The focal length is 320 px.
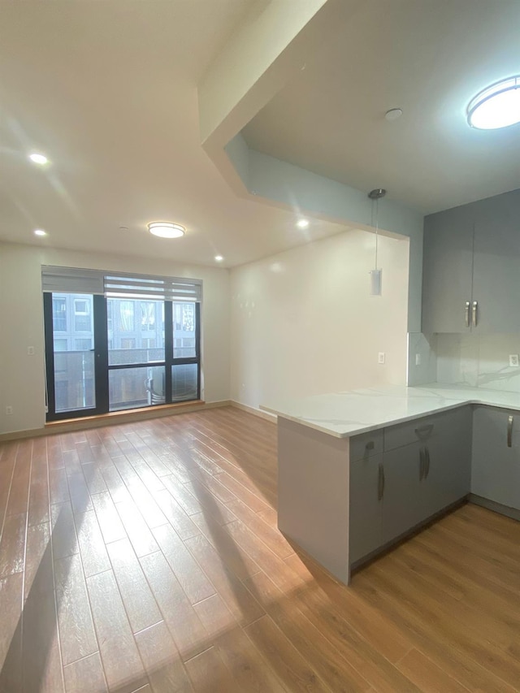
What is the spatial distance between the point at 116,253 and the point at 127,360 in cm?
168

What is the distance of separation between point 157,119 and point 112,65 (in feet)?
1.24

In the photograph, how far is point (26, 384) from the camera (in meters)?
4.35

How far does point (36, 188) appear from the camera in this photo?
255 centimetres

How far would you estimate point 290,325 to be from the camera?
181 inches

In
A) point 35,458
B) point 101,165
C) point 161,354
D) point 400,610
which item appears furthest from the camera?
point 161,354

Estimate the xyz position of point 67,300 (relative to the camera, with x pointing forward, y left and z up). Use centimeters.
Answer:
(472, 282, 68)

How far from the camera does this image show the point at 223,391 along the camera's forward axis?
607cm

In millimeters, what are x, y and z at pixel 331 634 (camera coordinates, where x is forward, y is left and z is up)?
(1515, -334, -1353)

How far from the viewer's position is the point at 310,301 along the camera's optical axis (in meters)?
4.24

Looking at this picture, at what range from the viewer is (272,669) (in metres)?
1.35

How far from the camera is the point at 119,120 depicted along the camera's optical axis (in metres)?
1.73

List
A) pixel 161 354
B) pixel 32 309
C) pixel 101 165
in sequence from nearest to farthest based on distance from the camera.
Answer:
pixel 101 165 < pixel 32 309 < pixel 161 354

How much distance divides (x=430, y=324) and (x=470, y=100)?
194 centimetres

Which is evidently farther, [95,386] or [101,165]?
[95,386]

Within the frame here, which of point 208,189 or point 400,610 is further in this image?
point 208,189

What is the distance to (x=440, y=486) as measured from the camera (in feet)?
7.72

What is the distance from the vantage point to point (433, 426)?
225 centimetres

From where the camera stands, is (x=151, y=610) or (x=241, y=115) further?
(x=151, y=610)

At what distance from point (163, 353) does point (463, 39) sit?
519 centimetres

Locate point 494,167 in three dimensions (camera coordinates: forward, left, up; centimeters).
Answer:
(217, -158, 120)

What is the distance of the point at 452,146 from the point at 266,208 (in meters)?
1.48

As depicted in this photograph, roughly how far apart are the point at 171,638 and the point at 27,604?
0.84 metres
